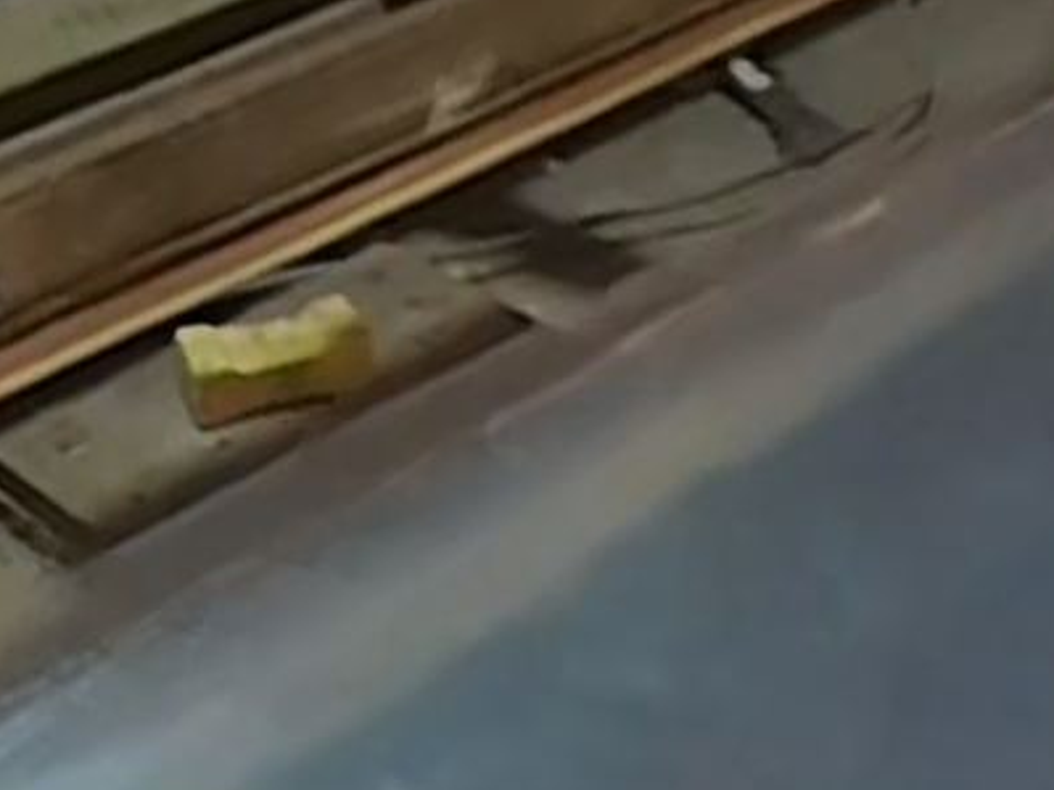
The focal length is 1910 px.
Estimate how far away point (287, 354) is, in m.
0.498
